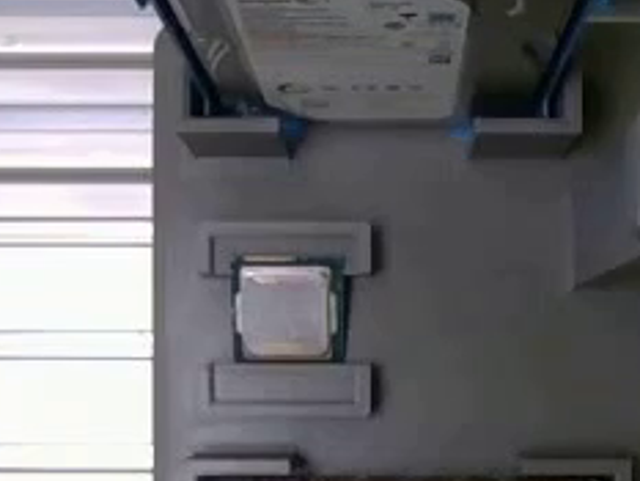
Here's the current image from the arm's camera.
(1) What does the processor chip at (281, 298) measure across, in centimeters? Just the number.
Solution: 3.5
(2) How far back from the lens is the processor chip at (281, 298), in centimeters? Just the number.
Solution: 35.9
